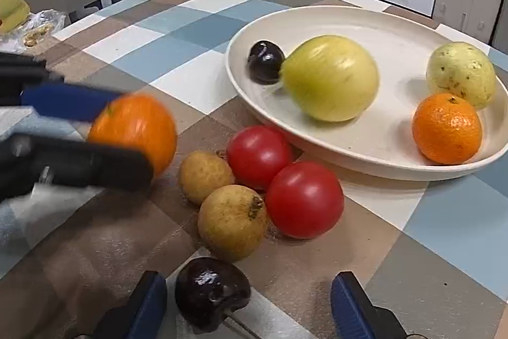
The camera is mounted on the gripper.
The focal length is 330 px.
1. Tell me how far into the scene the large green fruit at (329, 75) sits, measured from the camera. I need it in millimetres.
The camera is 157 millimetres from the large green fruit at (329, 75).
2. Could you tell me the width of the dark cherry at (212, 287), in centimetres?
About 2.7 centimetres across.
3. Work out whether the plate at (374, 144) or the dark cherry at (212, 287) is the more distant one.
The plate is further.
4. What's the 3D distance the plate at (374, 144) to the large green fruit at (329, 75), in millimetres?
It's about 52 millimetres.
